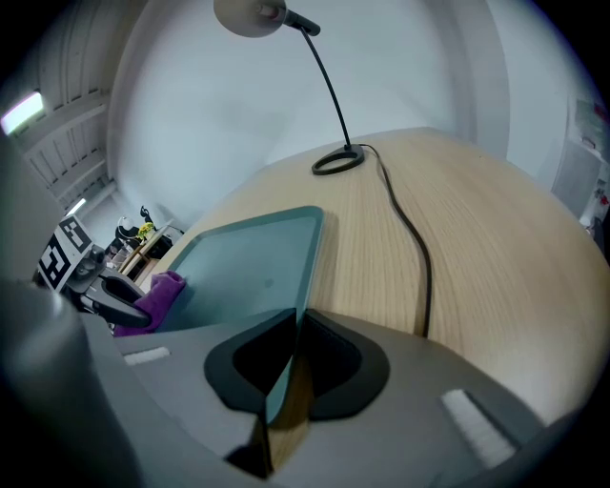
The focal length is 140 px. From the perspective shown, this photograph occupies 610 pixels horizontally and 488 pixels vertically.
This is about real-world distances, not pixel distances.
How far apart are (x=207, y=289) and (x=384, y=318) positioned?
7.79 inches

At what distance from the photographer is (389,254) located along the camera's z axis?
0.115 m

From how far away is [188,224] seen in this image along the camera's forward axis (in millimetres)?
1713

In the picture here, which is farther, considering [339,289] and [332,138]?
[332,138]

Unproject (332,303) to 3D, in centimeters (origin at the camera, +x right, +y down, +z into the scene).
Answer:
(2.1, 4.9, 10.6)

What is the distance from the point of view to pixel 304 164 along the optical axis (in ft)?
1.565

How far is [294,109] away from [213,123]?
59.3 centimetres

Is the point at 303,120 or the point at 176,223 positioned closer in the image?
the point at 303,120

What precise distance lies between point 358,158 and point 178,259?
480 millimetres

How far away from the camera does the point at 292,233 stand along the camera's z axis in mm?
191

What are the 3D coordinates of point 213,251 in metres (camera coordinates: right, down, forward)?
(-0.169, 0.018, 0.236)

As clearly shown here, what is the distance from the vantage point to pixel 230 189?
1105 mm

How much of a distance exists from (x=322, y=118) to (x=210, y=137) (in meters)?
0.822

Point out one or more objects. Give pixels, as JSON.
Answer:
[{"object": "cloth", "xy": [159, 291]}]

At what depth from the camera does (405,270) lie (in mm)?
99

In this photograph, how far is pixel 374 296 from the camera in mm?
96

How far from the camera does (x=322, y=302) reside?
0.359 feet

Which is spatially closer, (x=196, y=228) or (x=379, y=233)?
(x=379, y=233)
